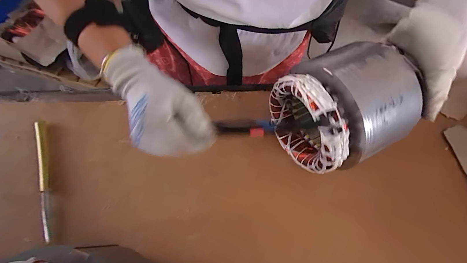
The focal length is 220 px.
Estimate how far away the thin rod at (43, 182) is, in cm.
32.1
